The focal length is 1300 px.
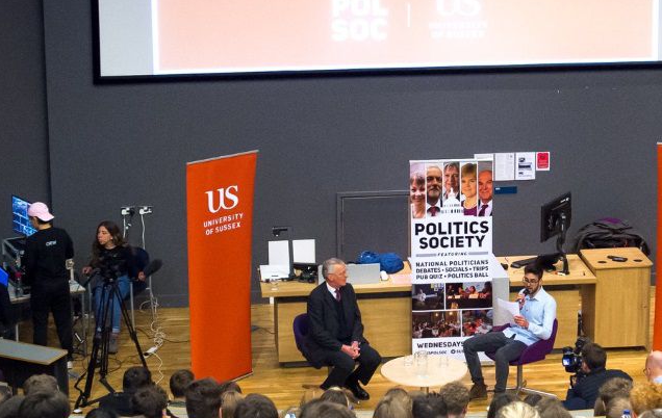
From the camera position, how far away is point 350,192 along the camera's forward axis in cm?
1196

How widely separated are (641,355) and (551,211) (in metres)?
1.42

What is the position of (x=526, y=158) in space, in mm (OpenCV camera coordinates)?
(1805, -467, 11974)

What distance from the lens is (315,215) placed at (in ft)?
39.4

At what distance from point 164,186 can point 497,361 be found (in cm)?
386

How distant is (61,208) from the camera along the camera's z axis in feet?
39.0

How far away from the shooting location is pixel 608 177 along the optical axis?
12058 millimetres

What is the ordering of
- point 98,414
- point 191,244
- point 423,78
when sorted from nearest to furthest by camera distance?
point 98,414 < point 191,244 < point 423,78

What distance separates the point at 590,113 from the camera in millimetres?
11927

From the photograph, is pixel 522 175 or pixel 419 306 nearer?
pixel 419 306

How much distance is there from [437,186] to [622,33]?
3.07m

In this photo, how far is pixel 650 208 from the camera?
1215cm

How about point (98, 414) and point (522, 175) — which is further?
point (522, 175)

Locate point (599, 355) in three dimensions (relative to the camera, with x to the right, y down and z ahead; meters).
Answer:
(1.73, 0.94, 8.35)

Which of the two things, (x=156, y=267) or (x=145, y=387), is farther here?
(x=156, y=267)

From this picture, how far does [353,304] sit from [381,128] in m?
2.53

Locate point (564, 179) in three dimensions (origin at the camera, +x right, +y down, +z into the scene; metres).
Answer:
(2.18, -0.28, 12.05)

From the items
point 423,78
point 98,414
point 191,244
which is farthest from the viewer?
point 423,78

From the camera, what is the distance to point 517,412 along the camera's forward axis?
5.75 meters

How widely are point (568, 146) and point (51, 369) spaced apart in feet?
17.3

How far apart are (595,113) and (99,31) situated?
14.9 ft

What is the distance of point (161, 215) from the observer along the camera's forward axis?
12.0 metres

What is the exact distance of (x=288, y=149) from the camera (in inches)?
468
